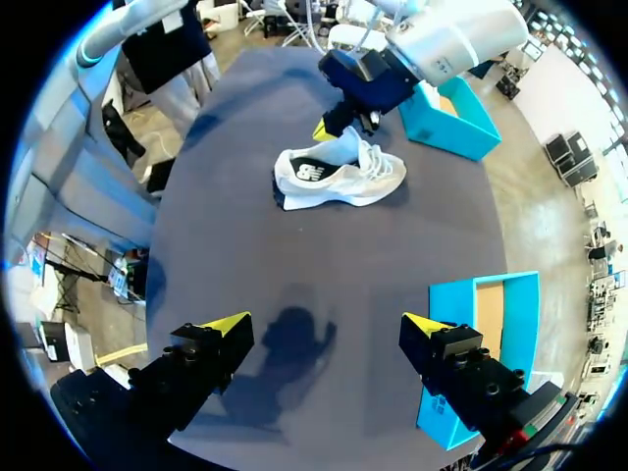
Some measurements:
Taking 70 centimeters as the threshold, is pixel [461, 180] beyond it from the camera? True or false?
False.
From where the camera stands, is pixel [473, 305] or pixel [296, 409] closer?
pixel [473, 305]
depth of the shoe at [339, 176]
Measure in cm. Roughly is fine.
34
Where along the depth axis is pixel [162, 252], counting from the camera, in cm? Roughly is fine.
36
